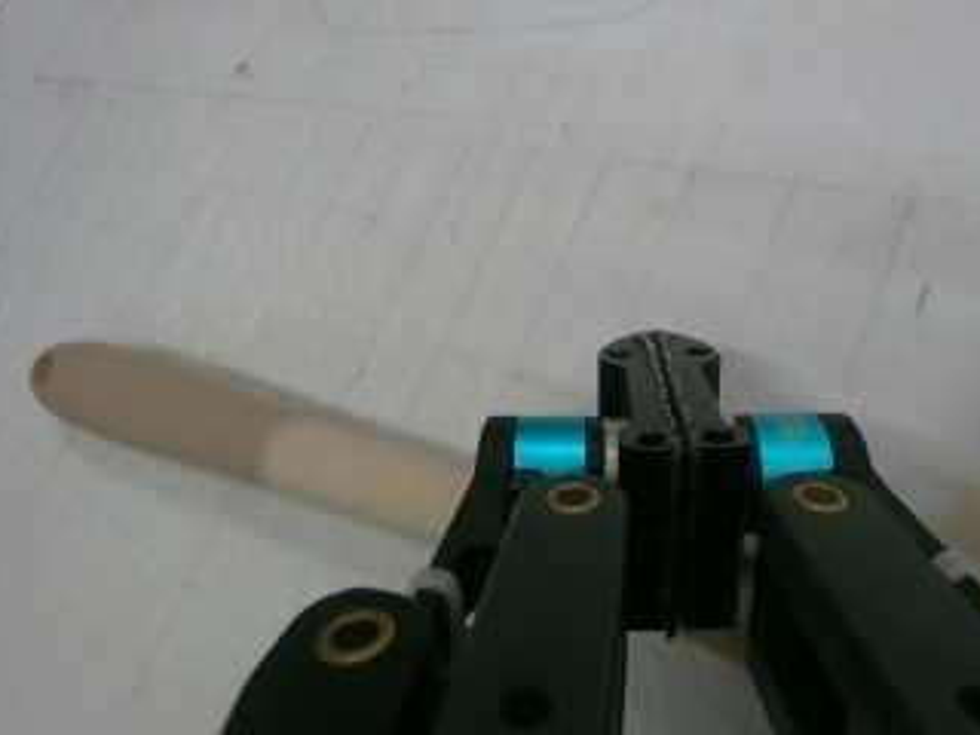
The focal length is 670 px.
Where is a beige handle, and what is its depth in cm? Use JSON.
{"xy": [124, 390], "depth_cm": 16.1}
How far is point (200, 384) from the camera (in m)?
0.15
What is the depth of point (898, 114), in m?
0.11
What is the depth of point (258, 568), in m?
0.14
